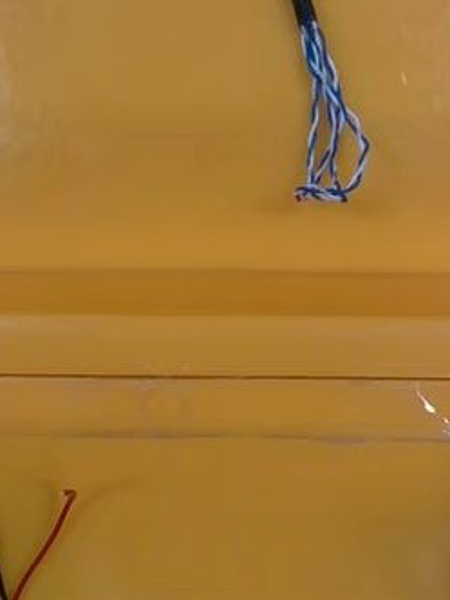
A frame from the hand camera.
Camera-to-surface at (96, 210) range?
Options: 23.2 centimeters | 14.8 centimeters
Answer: 23.2 centimeters
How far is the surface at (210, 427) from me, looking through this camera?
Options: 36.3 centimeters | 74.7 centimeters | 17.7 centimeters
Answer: 17.7 centimeters
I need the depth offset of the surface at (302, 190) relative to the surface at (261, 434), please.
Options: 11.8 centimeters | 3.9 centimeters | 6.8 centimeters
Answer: 3.9 centimeters
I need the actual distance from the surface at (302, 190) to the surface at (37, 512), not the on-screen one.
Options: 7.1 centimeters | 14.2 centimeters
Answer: 14.2 centimeters
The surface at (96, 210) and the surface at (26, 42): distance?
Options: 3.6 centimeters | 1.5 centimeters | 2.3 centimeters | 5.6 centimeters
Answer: 5.6 centimeters
